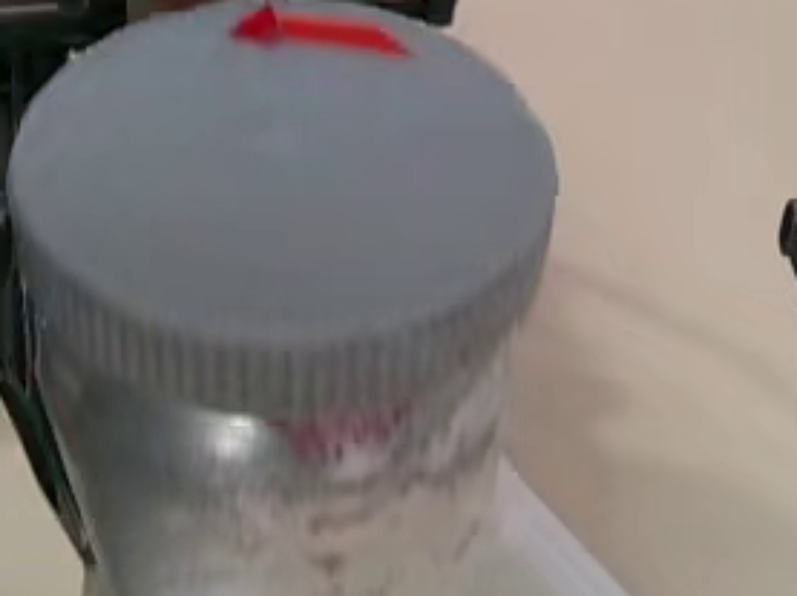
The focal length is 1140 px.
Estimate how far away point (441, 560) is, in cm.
10.6
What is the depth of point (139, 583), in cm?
10.4
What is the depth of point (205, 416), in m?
0.087
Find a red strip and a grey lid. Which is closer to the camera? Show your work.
Red strip: at (266, 27), depth ~ 11.4 cm
Grey lid: at (280, 228), depth ~ 9.2 cm
Depths: 9.2 < 11.4
Closer to the camera: grey lid
